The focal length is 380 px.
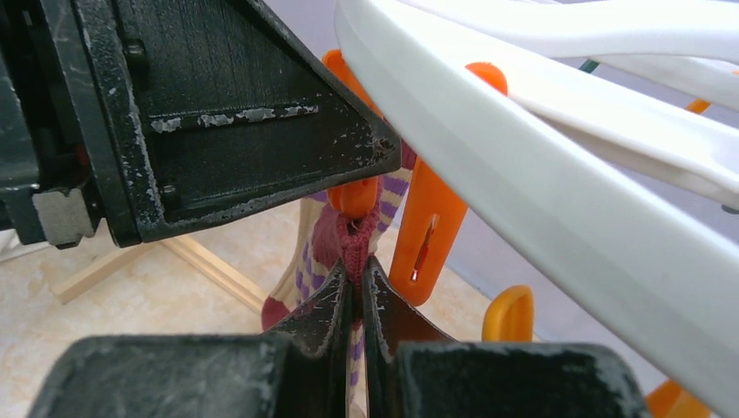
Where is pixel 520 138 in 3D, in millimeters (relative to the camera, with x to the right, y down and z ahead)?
(25, -12, 61)

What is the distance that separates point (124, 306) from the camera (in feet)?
1.522

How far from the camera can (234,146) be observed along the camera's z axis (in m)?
0.093

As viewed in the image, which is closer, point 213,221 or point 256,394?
point 256,394

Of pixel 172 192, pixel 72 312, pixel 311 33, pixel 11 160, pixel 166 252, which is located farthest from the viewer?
pixel 311 33

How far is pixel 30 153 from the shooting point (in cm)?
6.3

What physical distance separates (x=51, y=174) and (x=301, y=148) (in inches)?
2.20

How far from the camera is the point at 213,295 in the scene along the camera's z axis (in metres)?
0.505

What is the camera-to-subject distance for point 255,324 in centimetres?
49.5

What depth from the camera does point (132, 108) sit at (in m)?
0.071

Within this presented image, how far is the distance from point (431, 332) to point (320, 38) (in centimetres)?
64.9

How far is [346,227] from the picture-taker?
0.449ft

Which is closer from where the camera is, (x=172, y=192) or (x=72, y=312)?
(x=172, y=192)

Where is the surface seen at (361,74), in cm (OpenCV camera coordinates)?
(-0.2, -3.4, 9.4)

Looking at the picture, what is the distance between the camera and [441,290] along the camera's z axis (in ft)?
2.034

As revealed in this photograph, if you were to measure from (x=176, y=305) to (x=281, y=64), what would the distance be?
0.474 meters

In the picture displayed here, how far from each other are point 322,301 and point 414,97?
0.054 metres

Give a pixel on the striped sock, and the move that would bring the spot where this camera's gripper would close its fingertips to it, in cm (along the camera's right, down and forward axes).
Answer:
(338, 237), offset (-0.7, -1.1, -1.4)
